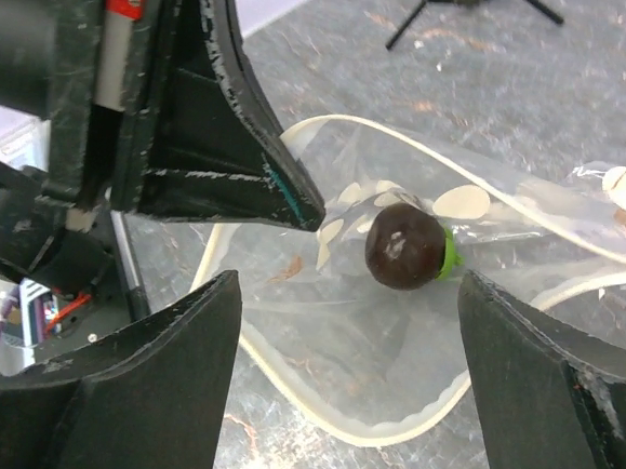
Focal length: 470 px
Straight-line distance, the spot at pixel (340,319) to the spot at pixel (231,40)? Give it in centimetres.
I'd say 26.5 cm.

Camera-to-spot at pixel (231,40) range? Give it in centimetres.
Close to 16.3 cm.

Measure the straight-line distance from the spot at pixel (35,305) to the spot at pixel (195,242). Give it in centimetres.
Best guess: 18.2 cm.

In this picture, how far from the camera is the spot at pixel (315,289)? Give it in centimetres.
It's 40.2 cm away.

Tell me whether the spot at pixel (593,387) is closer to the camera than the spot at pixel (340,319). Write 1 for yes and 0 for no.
1

